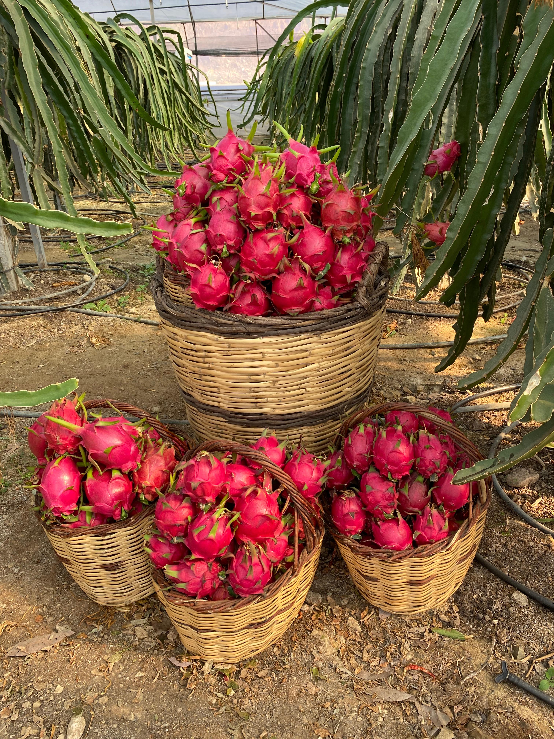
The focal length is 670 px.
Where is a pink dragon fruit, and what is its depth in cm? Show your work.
Position in the image: (259, 197)
Opposite edges: (254, 229), (264, 166)
Span in the image = sqrt((264 - 254)**2 + (229 - 166)**2) = 64 px
Physical span ~ 13.2 cm
Distance from the camera = focal length * physical span / span in the image = 670 * 13.2 / 64 = 138.2 cm
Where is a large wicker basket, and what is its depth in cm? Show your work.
Position in the image: (275, 362)
Opposite edges: (176, 373), (377, 349)
Span in the image = sqrt((377 - 176)**2 + (373 - 349)**2) = 202 px
Physical span ~ 46.2 cm
Distance from the camera = focal length * physical span / span in the image = 670 * 46.2 / 202 = 153.2 cm
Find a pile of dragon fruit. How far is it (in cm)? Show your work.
Position in the image: (267, 229)
Opposite edges: (160, 218), (373, 242)
Span in the image = sqrt((373 - 160)**2 + (242 - 218)**2) = 214 px
Physical span ~ 46.4 cm
Distance from the camera = focal length * physical span / span in the image = 670 * 46.4 / 214 = 145.3 cm
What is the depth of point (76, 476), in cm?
138.2
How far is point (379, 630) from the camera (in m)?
1.446
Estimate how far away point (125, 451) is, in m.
1.367
